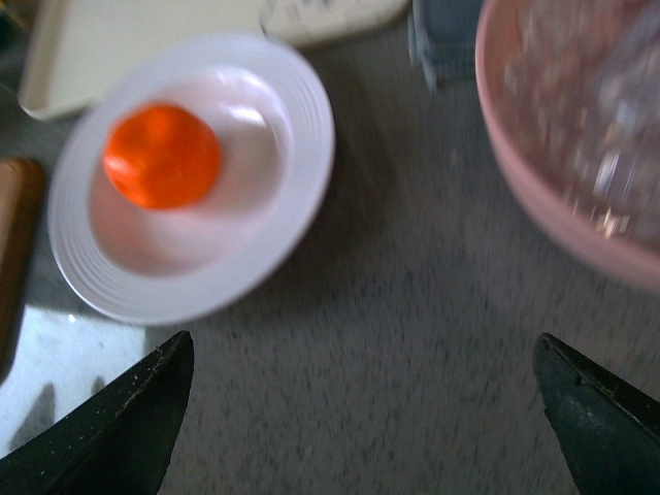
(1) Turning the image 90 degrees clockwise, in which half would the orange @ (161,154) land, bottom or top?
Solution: Top.
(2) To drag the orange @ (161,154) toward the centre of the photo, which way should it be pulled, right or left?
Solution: Right.
